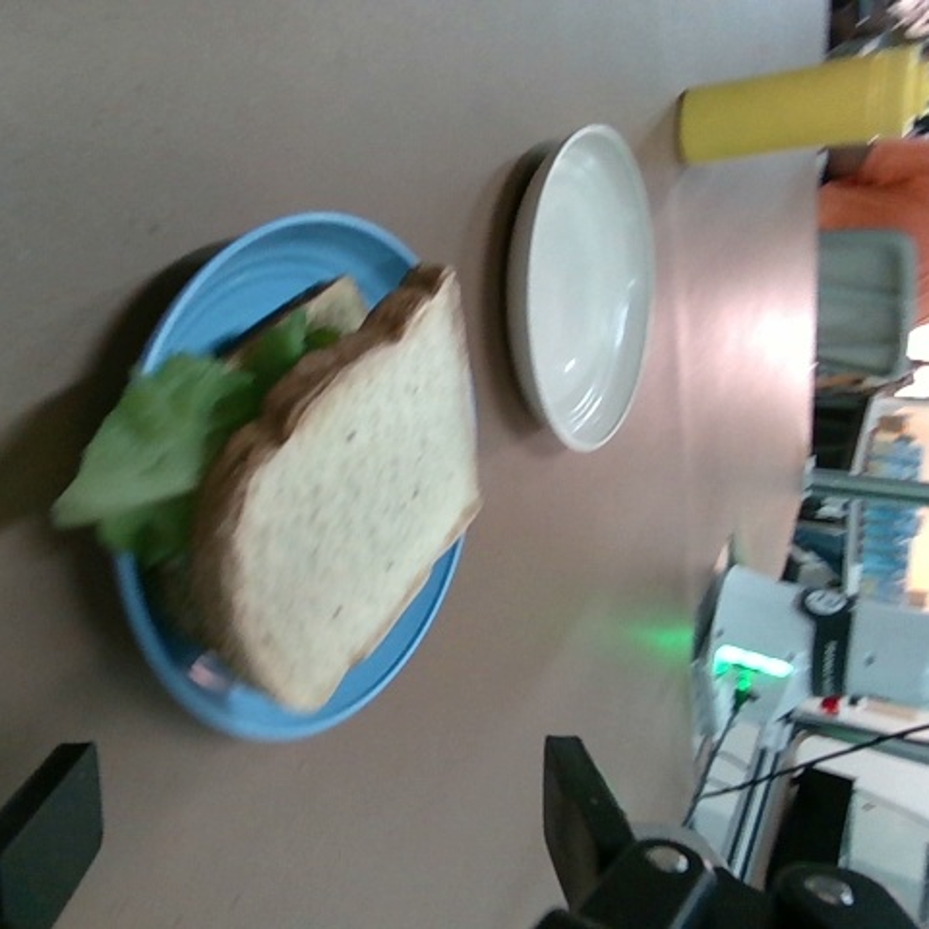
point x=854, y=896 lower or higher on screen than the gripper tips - lower
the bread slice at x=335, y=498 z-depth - 236 mm
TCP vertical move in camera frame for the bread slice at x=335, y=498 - up
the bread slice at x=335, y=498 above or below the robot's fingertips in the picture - above
